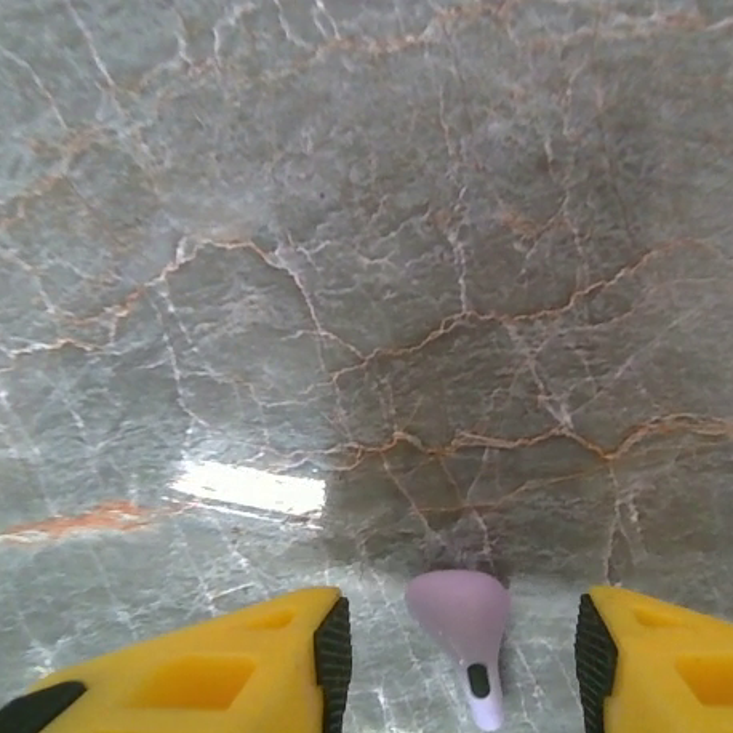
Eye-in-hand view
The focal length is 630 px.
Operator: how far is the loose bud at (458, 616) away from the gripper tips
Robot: 0.7 centimetres
